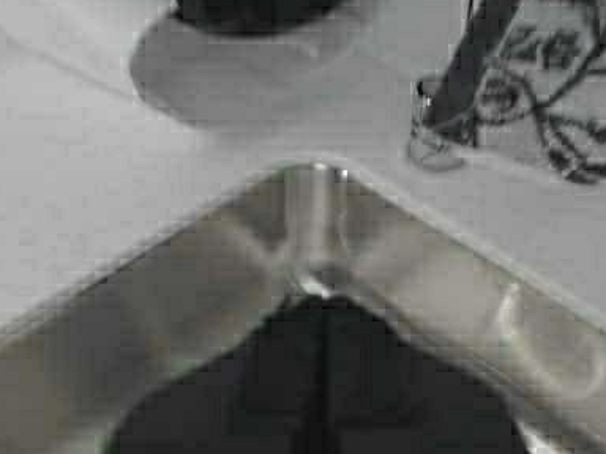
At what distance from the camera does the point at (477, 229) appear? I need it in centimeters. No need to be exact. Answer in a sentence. In camera coordinates, the point at (477, 229) has a depth of 61 cm.
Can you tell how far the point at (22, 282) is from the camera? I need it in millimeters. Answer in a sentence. In camera coordinates, the point at (22, 282) has a depth of 589 mm.
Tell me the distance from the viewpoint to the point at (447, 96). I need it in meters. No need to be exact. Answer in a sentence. The camera sees the point at (447, 96) at a depth of 0.41 m.
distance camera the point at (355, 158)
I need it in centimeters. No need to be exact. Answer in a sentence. From where the picture was taken, the point at (355, 158) is about 67 cm away.
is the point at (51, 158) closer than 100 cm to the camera yes
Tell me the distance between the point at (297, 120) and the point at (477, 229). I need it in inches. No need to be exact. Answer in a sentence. distance from the point at (297, 120) to the point at (477, 229) is roughly 6 in
